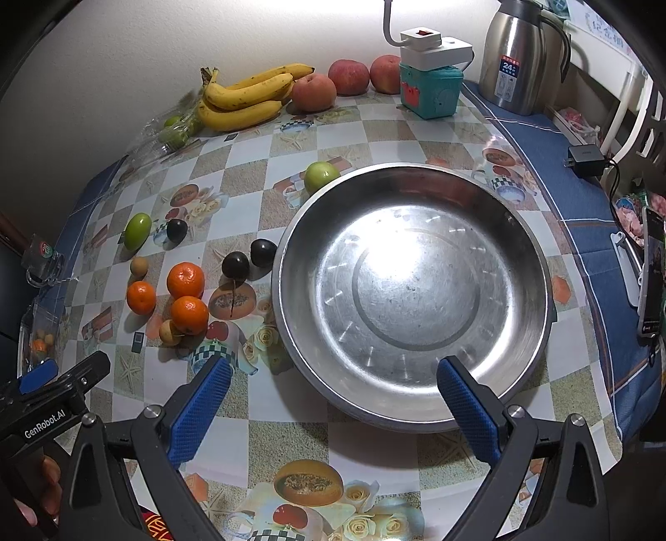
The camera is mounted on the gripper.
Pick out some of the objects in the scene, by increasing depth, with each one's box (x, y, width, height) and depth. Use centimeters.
1. large metal basin: [272, 164, 282, 268]; 22.2 cm
2. black plum: [250, 238, 27, 30]; 22.8 cm
3. black plum: [221, 251, 29, 31]; 22.9 cm
4. green fruit: [304, 161, 36, 35]; 23.7 cm
5. black plum: [166, 218, 22, 26]; 26.4 cm
6. teal plastic box: [400, 63, 63, 56]; 26.7 cm
7. green fruit: [124, 213, 28, 38]; 26.9 cm
8. pink peach: [291, 73, 45, 40]; 31.1 cm
9. yellow banana bunch: [204, 69, 89, 42]; 31.7 cm
10. pink peach: [370, 55, 30, 39]; 31.9 cm
11. yellow banana bunch: [226, 63, 89, 27]; 32.5 cm
12. pink peach: [328, 60, 42, 36]; 32.7 cm
13. yellow banana bunch: [196, 98, 86, 34]; 33.9 cm
14. green fruit: [158, 124, 31, 27]; 35.9 cm
15. green fruit: [184, 115, 20, 22]; 37.2 cm

